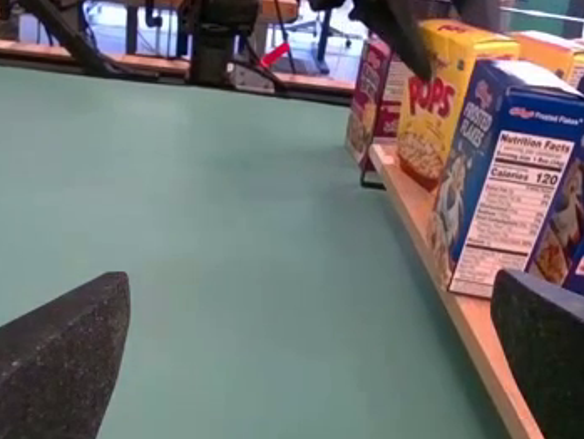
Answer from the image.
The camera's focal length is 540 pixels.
Input: How far are the surface at (427, 158) and the surface at (353, 124) from each other? Answer in a sentence.
Output: That's roughly 19.3 cm.
Input: How far are the surface at (487, 289) and the surface at (432, 92) from each other? Answer in a sentence.
Output: That's roughly 16.3 cm.
Input: How far are the surface at (141, 237) and the surface at (467, 210) from each other? Answer in a sentence.
Output: That's roughly 23.5 cm.
Input: Let me know whether the surface at (141, 237) is farther from the camera than 73 cm. Yes or no?
Output: No
Input: Tell me if the surface at (345, 260) is beyond 20 cm from the camera. Yes or no?
Output: Yes
Input: Please tell me the depth of the surface at (487, 289) as seen from the camera. Tell me briefly.
Output: Estimated at 31.5 cm.
Input: What's the distance to the surface at (432, 92) from the camera position? Tell me briefly.
Output: Roughly 40.9 cm from the viewpoint.
